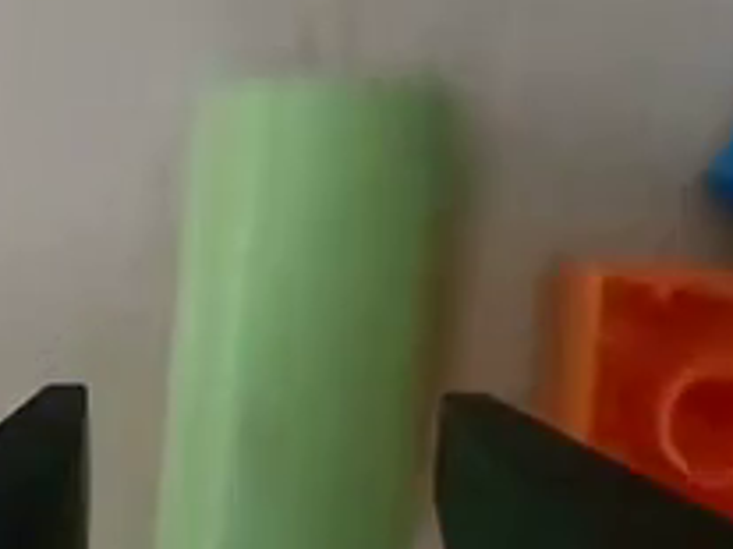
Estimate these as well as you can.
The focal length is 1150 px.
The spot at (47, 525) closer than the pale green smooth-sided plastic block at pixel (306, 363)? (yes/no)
yes
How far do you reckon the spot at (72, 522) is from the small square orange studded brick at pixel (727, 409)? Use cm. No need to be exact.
8 cm
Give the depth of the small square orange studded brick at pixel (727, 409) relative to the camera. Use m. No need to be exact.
0.13 m
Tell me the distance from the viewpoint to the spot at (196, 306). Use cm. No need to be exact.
13 cm
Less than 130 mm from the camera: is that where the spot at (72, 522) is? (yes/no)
yes
